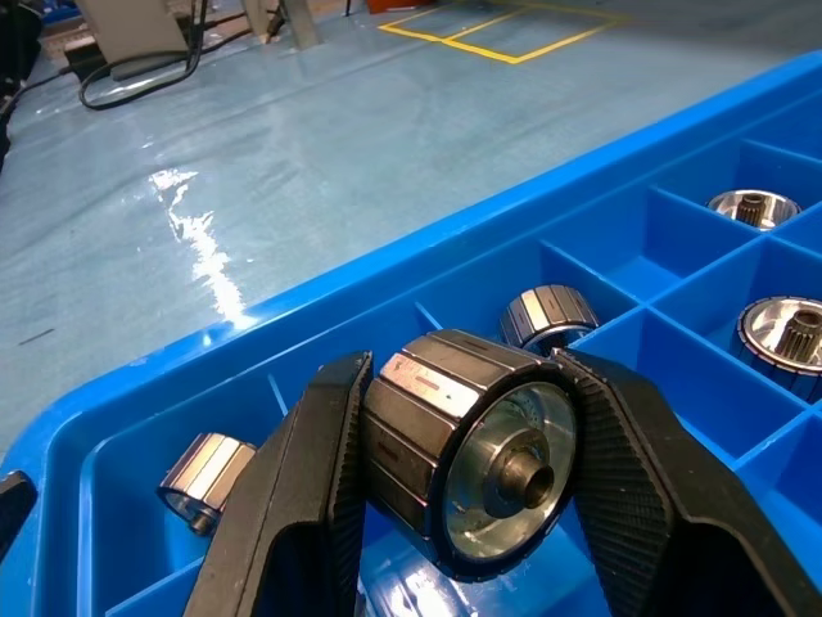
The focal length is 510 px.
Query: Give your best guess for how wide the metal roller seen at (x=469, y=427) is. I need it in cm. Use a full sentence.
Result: The metal roller seen at (x=469, y=427) is roughly 4 cm across.
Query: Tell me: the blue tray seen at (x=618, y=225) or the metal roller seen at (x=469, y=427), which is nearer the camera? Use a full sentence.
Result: Of the blue tray seen at (x=618, y=225) and the metal roller seen at (x=469, y=427), the camera is closer to the metal roller.
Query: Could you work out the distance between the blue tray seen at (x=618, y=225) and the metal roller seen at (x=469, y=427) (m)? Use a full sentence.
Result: Between the blue tray seen at (x=618, y=225) and the metal roller seen at (x=469, y=427), the distance is 0.16 m.
